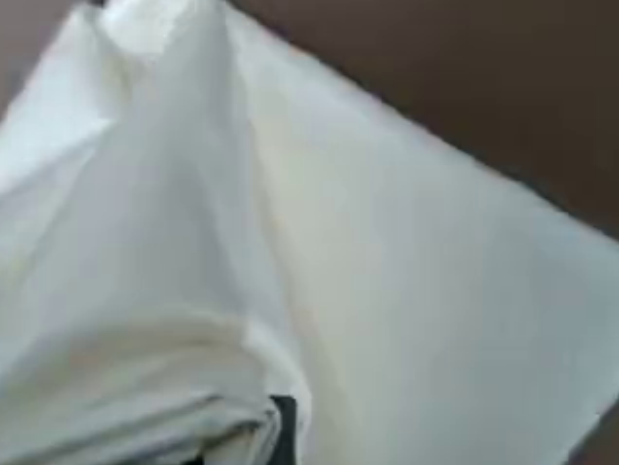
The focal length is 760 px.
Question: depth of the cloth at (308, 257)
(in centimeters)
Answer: Around 18.4 centimetres.

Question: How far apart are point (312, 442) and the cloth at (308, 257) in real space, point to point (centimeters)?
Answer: Around 4.6 centimetres, point to point.

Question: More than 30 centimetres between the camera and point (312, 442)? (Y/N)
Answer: N

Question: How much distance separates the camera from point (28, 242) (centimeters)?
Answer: It's 15.1 centimetres away.

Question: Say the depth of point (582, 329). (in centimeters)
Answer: I'd say 20.0 centimetres.

